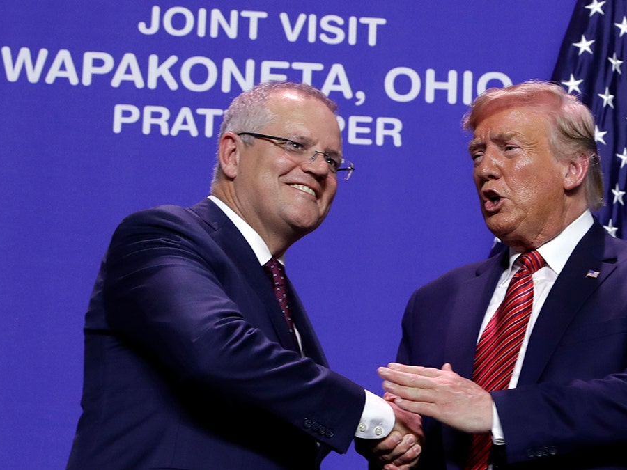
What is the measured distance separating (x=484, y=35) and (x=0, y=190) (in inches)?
84.6

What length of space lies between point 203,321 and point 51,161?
86.4 inches

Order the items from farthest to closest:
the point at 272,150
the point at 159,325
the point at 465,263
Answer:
the point at 465,263 → the point at 272,150 → the point at 159,325

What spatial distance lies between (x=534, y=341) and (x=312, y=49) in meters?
2.11

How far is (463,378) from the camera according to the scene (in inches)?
93.6

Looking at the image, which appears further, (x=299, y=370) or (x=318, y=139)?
(x=318, y=139)

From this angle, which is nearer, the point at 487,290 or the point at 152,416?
the point at 152,416

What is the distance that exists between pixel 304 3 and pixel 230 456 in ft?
8.15

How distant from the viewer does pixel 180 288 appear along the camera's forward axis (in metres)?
2.20

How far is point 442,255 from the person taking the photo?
4.08 m

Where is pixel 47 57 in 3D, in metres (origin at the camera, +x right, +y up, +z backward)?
(-1.12, 0.75, -4.16)

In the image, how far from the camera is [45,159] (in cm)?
409

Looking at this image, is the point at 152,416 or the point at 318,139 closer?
the point at 152,416

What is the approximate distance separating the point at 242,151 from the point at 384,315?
1.42 m

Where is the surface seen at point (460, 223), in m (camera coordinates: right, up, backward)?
(0.61, 0.05, -4.10)

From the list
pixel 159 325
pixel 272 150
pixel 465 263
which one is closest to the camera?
pixel 159 325

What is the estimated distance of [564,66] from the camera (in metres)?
4.11

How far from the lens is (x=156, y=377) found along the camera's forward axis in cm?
231

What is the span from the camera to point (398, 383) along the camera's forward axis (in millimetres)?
2376

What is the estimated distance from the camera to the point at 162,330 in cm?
217

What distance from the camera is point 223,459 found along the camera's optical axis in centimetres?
224

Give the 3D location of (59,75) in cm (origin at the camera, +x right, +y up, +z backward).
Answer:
(-106, 67, -415)

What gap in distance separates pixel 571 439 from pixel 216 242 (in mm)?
991
